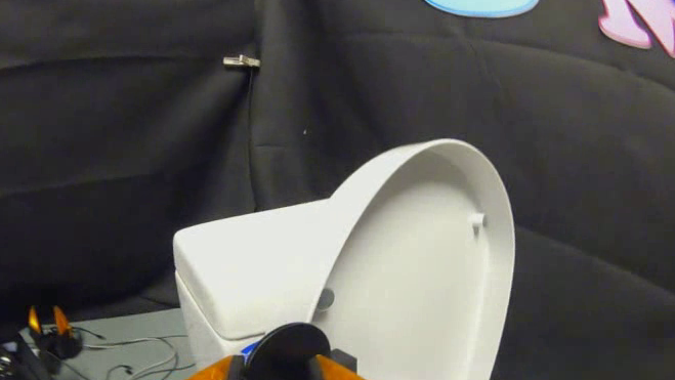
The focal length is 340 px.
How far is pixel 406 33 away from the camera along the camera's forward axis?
2.390ft

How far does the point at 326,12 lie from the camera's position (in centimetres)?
91.1

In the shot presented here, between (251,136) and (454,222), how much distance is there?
3.014 feet

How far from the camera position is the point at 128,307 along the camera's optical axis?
0.935 m

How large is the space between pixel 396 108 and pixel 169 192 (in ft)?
2.376

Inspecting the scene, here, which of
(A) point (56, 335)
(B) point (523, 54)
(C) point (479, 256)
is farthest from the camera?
(A) point (56, 335)

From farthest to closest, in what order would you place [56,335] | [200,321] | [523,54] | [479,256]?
[56,335], [523,54], [479,256], [200,321]

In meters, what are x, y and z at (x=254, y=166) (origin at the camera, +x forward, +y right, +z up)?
(1.112, -0.277, 0.095)

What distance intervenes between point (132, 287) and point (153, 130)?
0.601 metres

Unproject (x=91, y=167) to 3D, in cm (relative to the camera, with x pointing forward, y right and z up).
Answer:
(76.9, -68.6, 9.7)

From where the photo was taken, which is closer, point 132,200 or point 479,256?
point 479,256

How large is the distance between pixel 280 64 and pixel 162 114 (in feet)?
1.431

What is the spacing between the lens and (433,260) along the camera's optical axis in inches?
11.26

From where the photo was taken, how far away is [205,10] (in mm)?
879

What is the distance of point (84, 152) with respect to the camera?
0.744m

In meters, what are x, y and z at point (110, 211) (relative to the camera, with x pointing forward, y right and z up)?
(0.831, -0.668, -0.056)

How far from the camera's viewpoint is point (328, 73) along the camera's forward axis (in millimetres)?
992

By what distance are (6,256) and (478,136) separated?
1320 millimetres

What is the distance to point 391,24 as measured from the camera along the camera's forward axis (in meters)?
0.751

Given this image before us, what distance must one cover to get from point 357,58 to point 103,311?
1.250 metres

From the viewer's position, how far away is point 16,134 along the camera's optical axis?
0.584 meters

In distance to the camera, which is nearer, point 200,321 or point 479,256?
point 200,321

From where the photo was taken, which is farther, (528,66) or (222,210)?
(222,210)
